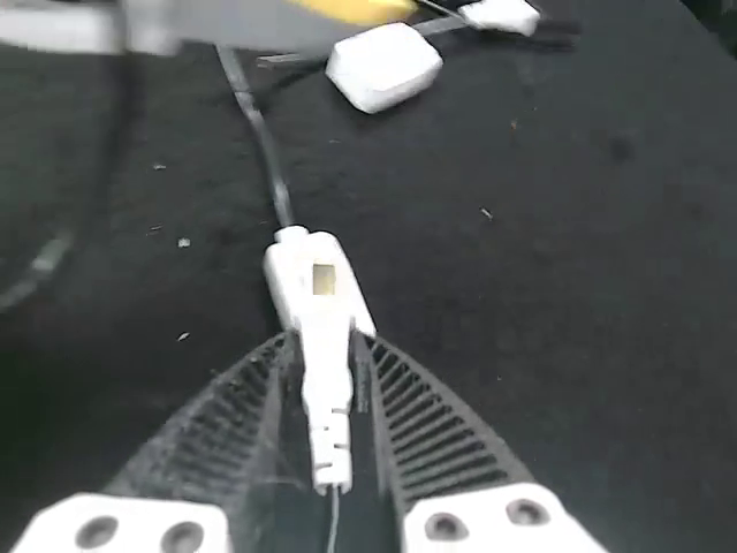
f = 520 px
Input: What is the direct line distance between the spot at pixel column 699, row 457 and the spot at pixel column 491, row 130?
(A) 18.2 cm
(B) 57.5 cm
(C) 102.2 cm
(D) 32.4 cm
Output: A
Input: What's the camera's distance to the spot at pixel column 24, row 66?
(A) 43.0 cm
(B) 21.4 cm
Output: B
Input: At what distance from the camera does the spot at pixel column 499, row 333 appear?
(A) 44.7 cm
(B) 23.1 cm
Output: B
